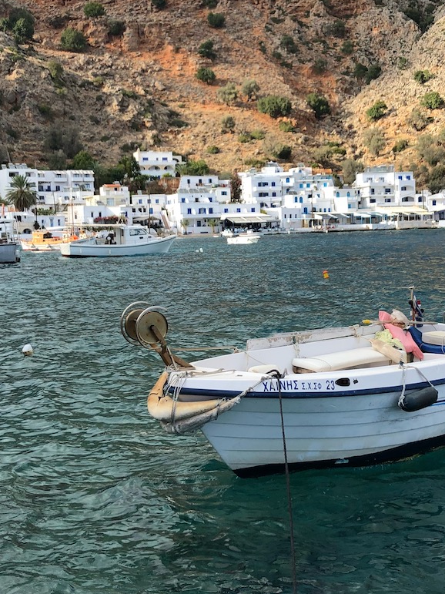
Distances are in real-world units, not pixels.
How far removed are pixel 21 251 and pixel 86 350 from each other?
179 feet

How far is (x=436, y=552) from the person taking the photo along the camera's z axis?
7.55 metres

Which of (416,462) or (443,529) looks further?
(416,462)

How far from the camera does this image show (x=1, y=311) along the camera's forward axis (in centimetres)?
2799

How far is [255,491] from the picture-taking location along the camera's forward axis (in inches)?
361

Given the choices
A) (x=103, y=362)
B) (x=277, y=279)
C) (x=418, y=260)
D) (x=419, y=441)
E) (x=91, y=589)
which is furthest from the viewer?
(x=418, y=260)

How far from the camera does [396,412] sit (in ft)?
31.3

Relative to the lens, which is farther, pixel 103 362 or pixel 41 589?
pixel 103 362

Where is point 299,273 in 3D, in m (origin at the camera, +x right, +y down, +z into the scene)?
(4.62, -1.44, 39.47)

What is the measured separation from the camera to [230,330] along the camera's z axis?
20.7 m

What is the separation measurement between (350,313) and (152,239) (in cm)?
4422

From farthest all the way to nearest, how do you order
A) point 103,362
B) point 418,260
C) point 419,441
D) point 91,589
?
point 418,260
point 103,362
point 419,441
point 91,589

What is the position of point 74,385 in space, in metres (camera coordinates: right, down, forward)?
(-3.41, 2.04, 15.34)

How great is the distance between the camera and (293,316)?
23031mm

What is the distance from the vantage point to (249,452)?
9139 mm

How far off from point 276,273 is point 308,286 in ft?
23.8

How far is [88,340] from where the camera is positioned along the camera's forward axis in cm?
2083

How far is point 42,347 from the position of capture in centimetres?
1987

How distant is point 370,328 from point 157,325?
16.5 feet

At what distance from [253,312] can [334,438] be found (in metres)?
15.2

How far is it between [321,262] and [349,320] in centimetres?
2528

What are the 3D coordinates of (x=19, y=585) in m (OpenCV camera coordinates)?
(-2.15, 3.06, 7.15)

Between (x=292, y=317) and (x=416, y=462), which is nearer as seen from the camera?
(x=416, y=462)
